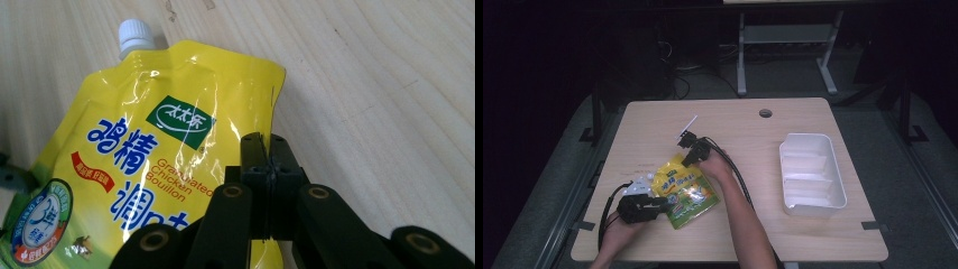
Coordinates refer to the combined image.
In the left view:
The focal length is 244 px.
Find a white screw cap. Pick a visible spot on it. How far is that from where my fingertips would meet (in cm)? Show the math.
Where the fingertips would meet: pixel (256, 153), depth: about 11.2 cm
White screw cap: pixel (136, 34), depth: about 14.0 cm
Ahead = object depth - fingertip depth = 14.0 - 11.2 = 2.8 cm
Right of the fingertips: about -6.7 cm
Down from the fingertips: about -6.7 cm
Straight-line distance = sqrt(ahead^2 + right^2 + down^2) = sqrt(2.8^2 + (-6.7)^2 + (-6.7)^2) = 9.9 cm
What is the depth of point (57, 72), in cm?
17.2
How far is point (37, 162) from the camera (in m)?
0.141
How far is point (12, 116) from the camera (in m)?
0.170
